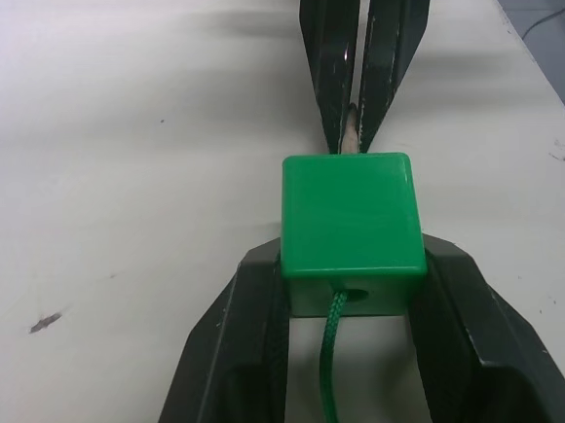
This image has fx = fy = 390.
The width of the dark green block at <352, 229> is 3 centimetres.
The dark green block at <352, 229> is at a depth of 8 centimetres.
